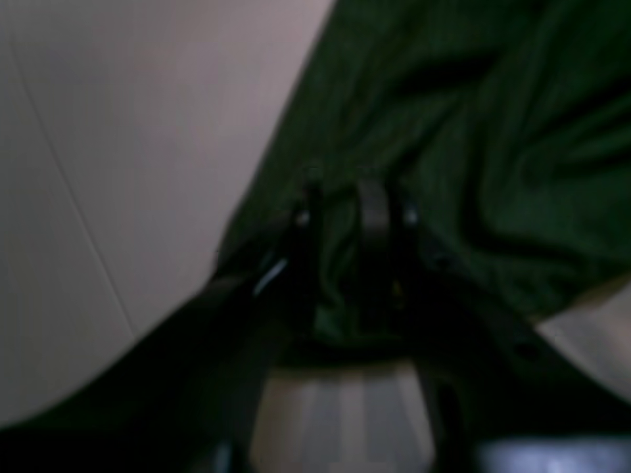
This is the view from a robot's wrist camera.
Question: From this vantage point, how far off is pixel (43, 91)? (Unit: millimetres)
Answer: 222 mm

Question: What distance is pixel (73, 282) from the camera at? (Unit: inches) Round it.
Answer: 8 in

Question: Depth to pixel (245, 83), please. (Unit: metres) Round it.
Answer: 0.19 m

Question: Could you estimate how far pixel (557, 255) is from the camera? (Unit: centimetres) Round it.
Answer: 14 cm

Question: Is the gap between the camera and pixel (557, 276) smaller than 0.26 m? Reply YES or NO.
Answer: YES

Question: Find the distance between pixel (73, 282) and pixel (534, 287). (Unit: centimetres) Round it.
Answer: 22 cm

